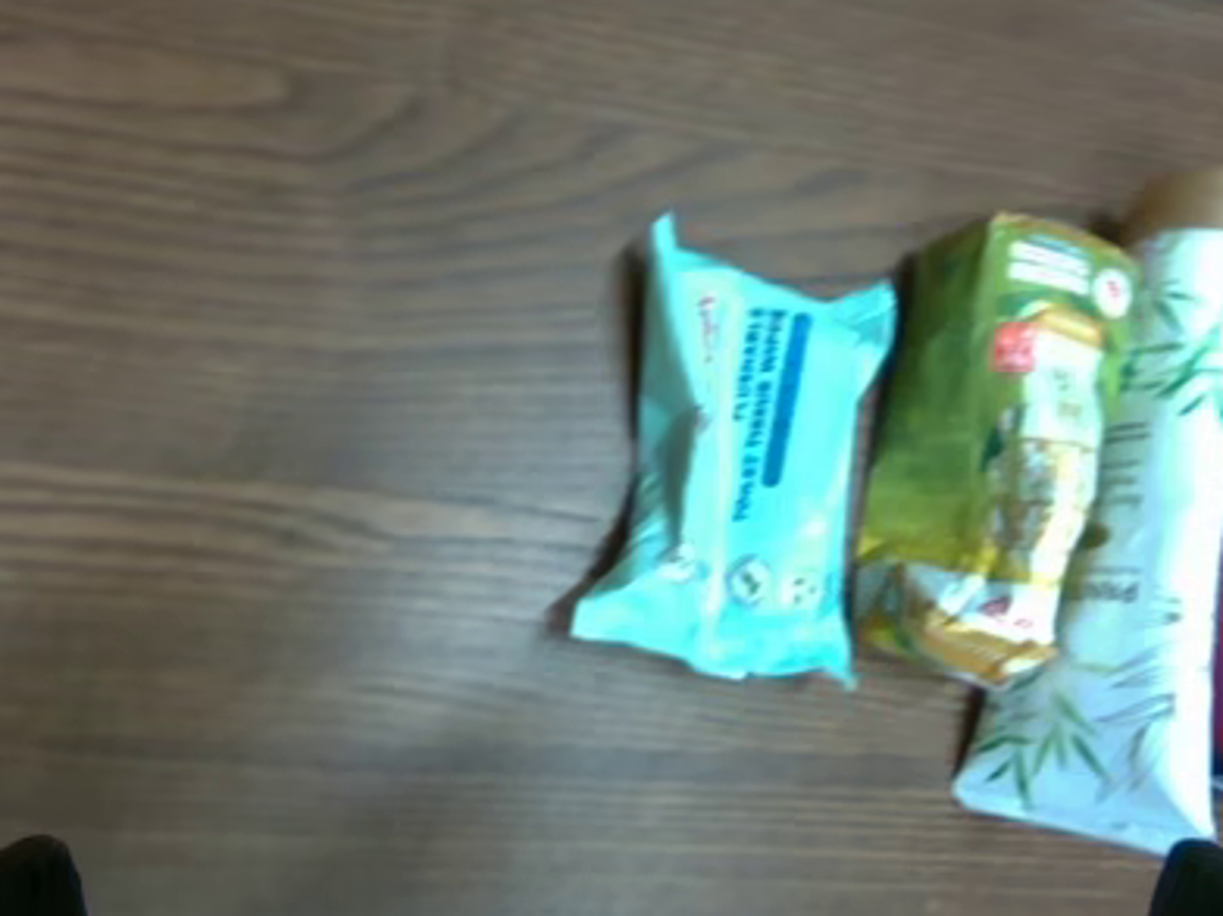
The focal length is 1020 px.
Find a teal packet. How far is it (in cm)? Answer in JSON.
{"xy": [724, 586], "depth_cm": 28.0}
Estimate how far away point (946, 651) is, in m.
0.288
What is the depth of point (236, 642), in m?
0.281
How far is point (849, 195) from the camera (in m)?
0.334
